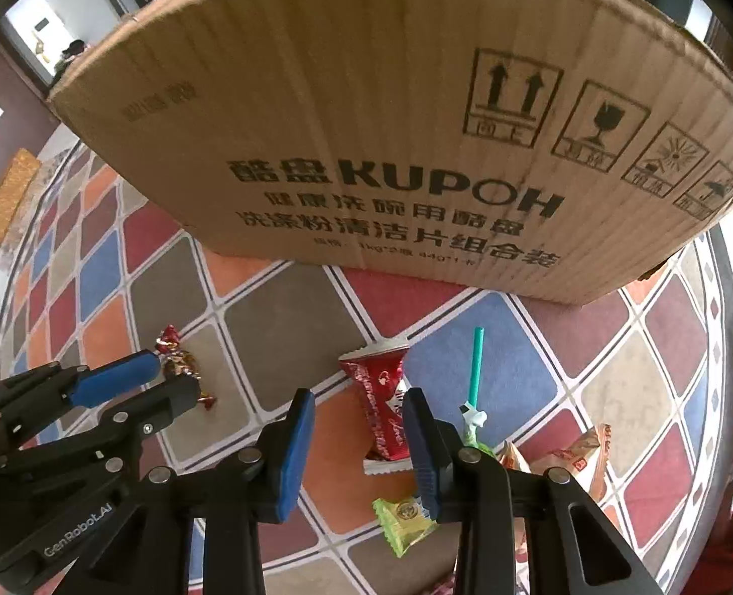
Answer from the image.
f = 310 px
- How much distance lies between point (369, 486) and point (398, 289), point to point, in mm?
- 104 millimeters
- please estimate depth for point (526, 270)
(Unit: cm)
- 11.9 centimeters
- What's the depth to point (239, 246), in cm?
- 16.1 centimeters
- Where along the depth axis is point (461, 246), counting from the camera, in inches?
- 4.5 inches
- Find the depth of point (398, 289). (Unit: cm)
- 16.4 centimeters
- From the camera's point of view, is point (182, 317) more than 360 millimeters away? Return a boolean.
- false
